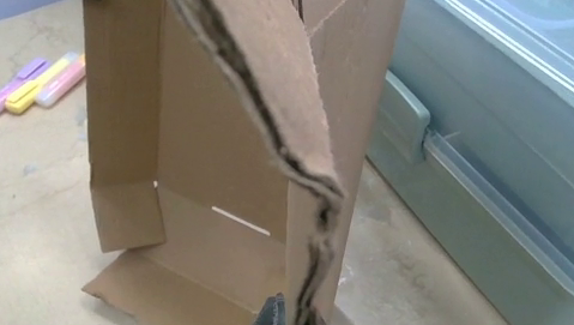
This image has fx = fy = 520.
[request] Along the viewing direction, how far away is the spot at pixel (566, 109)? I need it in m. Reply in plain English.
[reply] The spot at pixel (566, 109) lies at roughly 0.303 metres from the camera.
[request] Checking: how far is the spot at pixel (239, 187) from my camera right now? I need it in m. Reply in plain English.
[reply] Seen from the camera, the spot at pixel (239, 187) lies at a depth of 0.428 metres.
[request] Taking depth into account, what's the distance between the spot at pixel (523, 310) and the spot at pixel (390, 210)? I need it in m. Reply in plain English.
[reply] Taking depth into account, the spot at pixel (523, 310) and the spot at pixel (390, 210) are 0.157 metres apart.
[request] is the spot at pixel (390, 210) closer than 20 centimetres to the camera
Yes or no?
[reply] No.
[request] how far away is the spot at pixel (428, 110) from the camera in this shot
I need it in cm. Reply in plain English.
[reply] Measured from the camera, the spot at pixel (428, 110) is 41.9 centimetres away.
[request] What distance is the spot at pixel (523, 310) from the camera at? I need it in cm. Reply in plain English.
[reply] From the lens, the spot at pixel (523, 310) is about 37.6 centimetres away.
